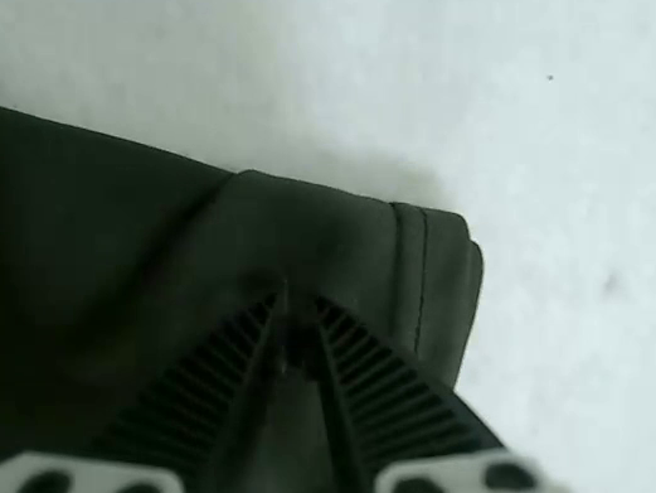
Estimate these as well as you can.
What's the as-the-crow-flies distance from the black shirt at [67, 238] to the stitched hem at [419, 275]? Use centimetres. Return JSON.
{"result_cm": 8.5}
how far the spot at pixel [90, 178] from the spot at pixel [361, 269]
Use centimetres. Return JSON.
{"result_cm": 6.8}
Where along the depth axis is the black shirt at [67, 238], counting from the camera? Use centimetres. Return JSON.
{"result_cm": 13.5}
